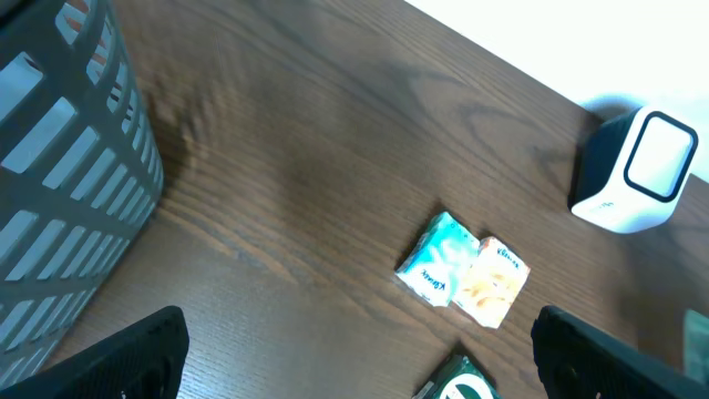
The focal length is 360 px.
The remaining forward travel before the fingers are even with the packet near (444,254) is 207 millimetres.
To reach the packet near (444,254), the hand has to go right.
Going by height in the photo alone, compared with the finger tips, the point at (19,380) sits lower.
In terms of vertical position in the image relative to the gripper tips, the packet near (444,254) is further up.
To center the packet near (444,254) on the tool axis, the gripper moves 81 millimetres to the right and 119 millimetres down.
